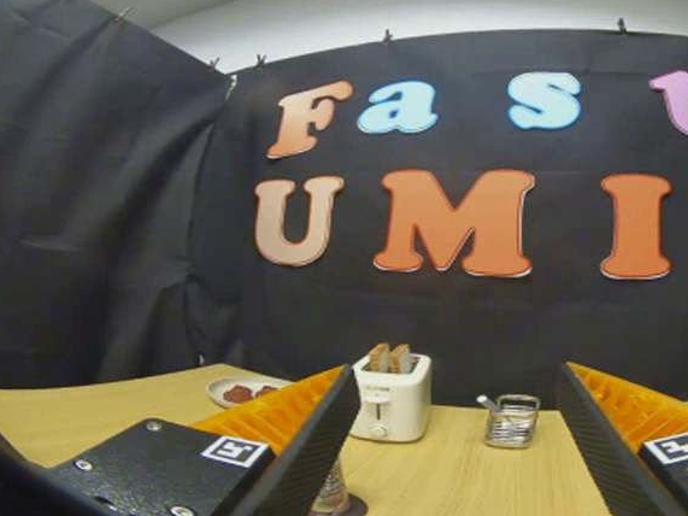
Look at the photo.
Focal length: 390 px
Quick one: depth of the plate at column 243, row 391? 95.2 centimetres
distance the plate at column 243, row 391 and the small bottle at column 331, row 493 58.3 centimetres
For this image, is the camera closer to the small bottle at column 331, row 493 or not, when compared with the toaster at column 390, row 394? yes
